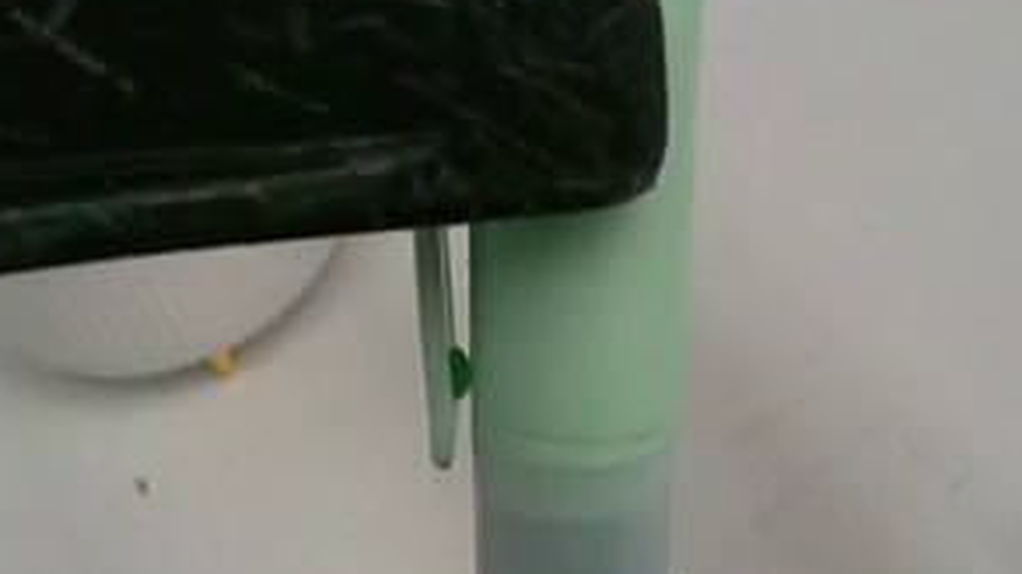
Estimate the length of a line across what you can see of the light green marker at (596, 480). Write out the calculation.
Physical size ≈ 1.3 cm
Edge pixels: (478, 479), (670, 482)
Size in the image = √((670 − 478)² + (482 − 479)²) = 192 px
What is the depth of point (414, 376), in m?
0.485
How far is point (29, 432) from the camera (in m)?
0.483
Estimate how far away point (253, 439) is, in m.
0.475
